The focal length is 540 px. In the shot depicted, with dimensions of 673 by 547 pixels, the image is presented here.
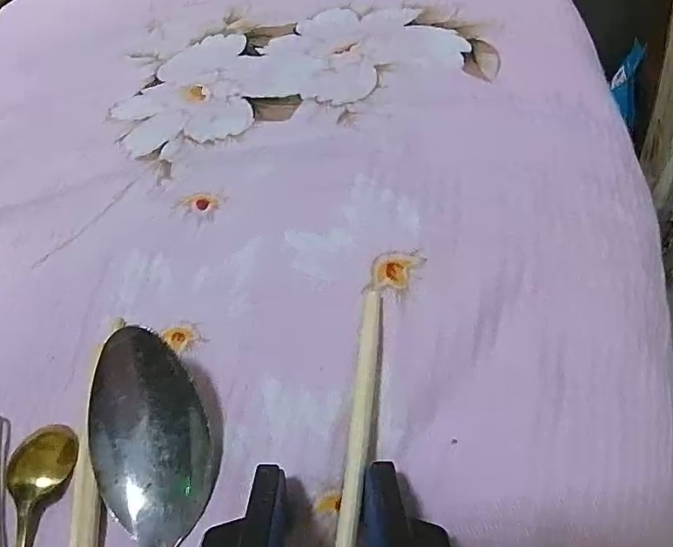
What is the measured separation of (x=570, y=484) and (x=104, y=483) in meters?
0.115

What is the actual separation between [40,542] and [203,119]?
0.180 metres

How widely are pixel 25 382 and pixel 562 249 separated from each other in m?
0.178

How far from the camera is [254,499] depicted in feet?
0.327

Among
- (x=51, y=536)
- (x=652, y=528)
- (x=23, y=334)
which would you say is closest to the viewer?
(x=652, y=528)

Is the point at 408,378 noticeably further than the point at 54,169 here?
No

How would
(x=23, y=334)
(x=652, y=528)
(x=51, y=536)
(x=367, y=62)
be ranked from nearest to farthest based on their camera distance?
(x=652, y=528) → (x=51, y=536) → (x=23, y=334) → (x=367, y=62)

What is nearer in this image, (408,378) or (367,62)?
(408,378)

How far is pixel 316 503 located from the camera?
0.118m

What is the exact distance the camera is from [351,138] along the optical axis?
0.633ft

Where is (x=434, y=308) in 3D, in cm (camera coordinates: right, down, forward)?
(2.6, 0.9, 14.2)

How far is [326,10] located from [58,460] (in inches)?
9.83

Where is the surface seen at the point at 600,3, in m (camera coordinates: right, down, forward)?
(0.578, -0.613, 0.973)

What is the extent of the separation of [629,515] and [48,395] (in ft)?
0.566

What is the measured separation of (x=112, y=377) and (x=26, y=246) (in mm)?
111

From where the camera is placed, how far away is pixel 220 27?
0.283m

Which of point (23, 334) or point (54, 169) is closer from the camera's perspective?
point (23, 334)

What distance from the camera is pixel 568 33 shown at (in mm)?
217

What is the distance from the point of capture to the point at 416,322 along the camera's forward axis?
0.140 metres

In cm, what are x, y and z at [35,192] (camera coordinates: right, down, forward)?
(-14.2, -4.3, 22.6)

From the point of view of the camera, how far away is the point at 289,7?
0.915 ft

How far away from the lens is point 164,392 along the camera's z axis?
12.6 centimetres

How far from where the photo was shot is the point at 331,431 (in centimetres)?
12.8
